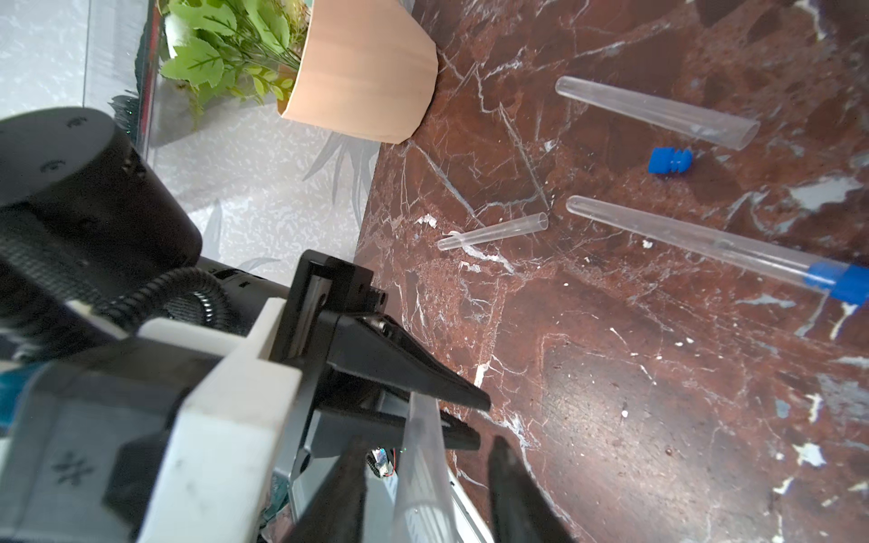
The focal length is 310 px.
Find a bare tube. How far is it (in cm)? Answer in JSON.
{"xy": [716, 127], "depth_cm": 19.0}
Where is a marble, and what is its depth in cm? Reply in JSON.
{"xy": [674, 378], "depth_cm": 19.9}
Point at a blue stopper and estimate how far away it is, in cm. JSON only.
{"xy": [668, 161], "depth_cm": 20.1}
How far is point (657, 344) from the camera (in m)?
0.21
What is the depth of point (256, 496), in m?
0.06
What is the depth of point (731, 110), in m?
0.19
